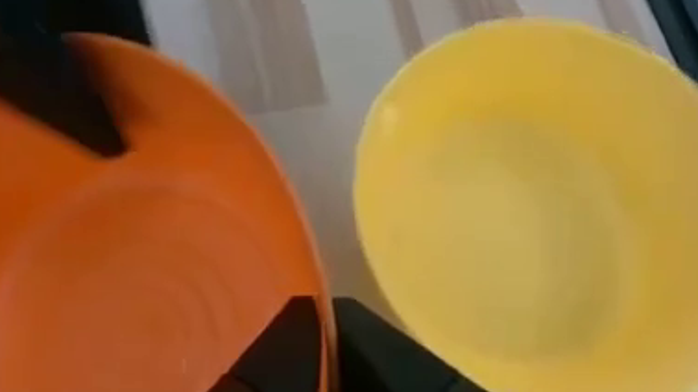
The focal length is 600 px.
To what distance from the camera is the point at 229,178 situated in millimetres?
124

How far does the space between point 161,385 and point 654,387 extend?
130 millimetres

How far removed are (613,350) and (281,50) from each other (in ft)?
0.510

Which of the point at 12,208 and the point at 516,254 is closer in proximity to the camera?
the point at 12,208

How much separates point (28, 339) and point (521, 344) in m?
0.147

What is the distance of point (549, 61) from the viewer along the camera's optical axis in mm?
201

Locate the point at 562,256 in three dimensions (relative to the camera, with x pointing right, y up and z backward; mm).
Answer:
(72, -21, -214)

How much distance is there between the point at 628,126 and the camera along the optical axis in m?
0.201

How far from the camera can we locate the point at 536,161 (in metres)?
0.224

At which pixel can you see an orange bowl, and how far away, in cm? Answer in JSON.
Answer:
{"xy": [30, 330], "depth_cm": 12.8}

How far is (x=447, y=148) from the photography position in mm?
223

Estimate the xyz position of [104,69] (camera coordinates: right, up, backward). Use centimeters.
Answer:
(-4.8, 2.5, -11.4)

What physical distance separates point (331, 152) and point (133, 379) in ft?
0.399

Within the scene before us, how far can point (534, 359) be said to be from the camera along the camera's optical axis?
0.627ft

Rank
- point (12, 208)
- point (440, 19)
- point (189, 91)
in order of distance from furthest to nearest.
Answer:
point (440, 19) > point (12, 208) > point (189, 91)

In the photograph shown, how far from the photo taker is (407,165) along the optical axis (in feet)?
0.708

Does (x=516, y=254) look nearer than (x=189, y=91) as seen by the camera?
No

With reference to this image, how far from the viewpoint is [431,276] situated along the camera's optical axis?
0.208m
